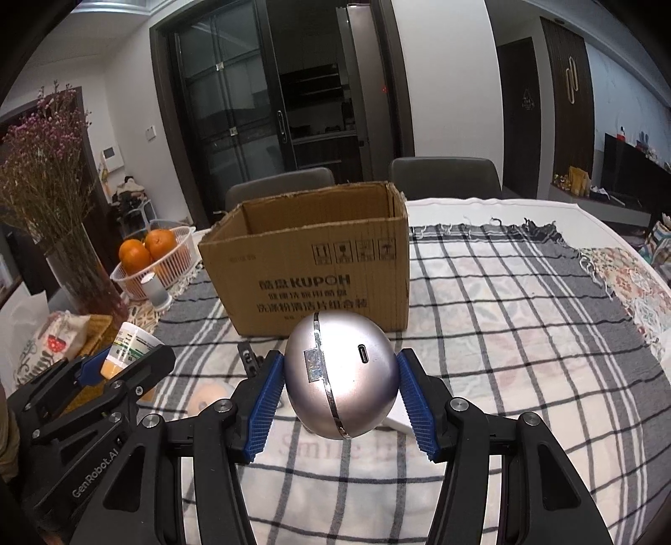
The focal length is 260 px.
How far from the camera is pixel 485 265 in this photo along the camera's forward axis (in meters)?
0.40

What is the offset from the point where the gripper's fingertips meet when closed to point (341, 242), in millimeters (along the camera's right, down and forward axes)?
(1, -80, 112)

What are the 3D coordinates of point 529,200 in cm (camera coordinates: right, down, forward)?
(58.5, -27.3, 60.6)

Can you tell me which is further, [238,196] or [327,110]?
[327,110]

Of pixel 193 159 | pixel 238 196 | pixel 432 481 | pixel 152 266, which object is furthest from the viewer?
pixel 193 159

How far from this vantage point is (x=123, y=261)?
0.42 meters

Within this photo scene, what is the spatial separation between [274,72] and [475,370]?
5.566ft

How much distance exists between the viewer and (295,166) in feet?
4.88

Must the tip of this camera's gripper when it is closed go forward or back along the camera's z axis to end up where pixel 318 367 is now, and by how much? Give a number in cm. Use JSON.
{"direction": "back", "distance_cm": 2.9}

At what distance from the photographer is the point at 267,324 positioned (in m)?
0.32

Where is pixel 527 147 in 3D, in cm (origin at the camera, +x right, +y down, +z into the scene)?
(222.8, -168.1, 211.0)

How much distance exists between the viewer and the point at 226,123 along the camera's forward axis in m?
1.32

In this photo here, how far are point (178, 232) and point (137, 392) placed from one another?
2.225 feet

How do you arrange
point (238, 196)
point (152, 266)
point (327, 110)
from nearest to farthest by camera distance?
point (152, 266)
point (238, 196)
point (327, 110)

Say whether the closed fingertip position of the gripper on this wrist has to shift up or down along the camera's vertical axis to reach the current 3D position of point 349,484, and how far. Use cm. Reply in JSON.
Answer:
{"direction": "down", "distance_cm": 13.7}

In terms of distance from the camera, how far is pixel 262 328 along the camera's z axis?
33.0 centimetres

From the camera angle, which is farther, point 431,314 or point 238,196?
point 238,196

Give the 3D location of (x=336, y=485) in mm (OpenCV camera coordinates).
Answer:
(-2, 175, 182)

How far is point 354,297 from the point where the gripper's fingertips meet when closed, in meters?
0.15

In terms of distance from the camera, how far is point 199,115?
1.27 metres

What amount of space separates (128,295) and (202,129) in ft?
4.73

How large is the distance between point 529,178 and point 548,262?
2936 mm

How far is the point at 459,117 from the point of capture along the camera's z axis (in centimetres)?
111.7

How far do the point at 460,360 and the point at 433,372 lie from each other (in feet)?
0.12

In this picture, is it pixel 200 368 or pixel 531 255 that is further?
pixel 531 255

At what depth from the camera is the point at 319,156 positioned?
3114mm

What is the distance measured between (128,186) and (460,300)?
2.15 m
